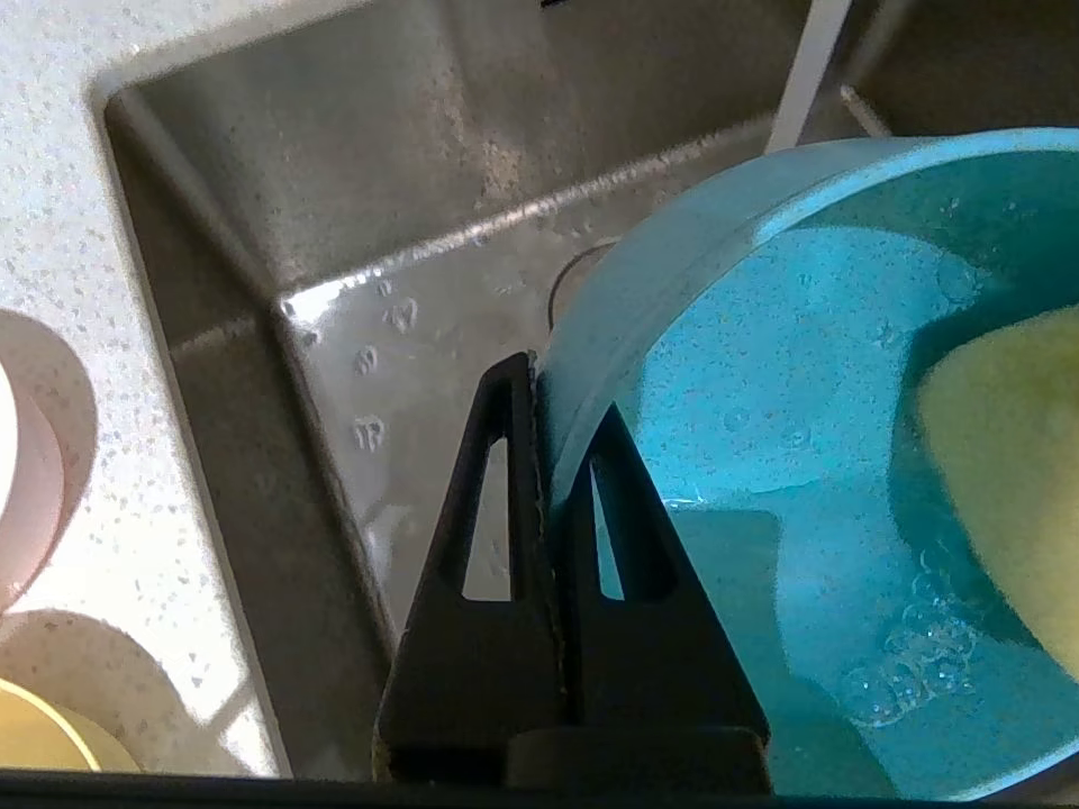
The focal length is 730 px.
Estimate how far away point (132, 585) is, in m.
0.260
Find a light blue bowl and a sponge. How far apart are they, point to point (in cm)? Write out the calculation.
Light blue bowl: pixel (870, 248), depth ≈ 14.4 cm
Sponge: pixel (1050, 402), depth ≈ 12.7 cm
Gap across the image ≈ 3.8 cm
Depth gap = 14.4 − 12.7 = 1.7 cm
Distance = √(gap across the image² + depth gap²) = √(3.8² + 1.7²) = 4.2 cm
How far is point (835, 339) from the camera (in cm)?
15.6
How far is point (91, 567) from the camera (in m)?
0.263
